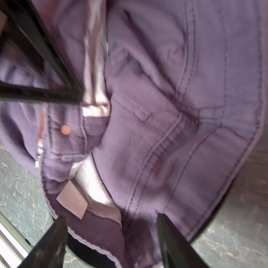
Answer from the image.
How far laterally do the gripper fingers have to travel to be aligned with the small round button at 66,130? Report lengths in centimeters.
Around 4.2 cm left.
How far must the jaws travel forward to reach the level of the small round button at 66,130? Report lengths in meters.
I'd say 0.064 m.
